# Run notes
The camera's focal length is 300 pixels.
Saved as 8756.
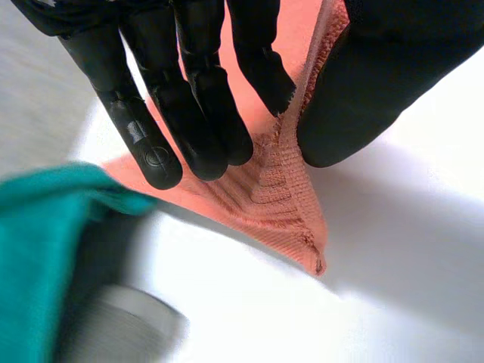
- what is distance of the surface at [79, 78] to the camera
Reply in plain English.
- The range from the camera to the surface at [79, 78] is 0.66m.
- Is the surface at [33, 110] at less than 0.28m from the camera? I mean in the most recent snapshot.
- No
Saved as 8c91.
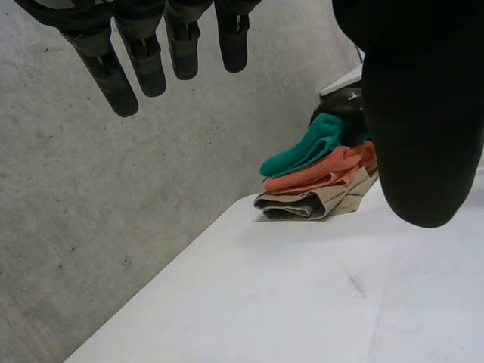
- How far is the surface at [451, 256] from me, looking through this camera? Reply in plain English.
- From the viewpoint of this photo, the surface at [451, 256] is 0.36m away.
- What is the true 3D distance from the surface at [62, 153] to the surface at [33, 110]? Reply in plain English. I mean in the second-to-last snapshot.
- The vector from the surface at [62, 153] to the surface at [33, 110] has a length of 0.10m.
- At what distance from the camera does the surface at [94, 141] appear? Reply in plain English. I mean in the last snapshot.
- The surface at [94, 141] sits 0.68m from the camera.
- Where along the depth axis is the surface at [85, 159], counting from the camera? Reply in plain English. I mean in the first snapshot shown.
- The depth of the surface at [85, 159] is 0.60m.
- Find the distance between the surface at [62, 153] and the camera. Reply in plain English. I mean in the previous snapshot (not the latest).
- Seen from the camera, the surface at [62, 153] lies at a depth of 0.66m.
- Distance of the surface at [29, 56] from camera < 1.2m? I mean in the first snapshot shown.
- Yes
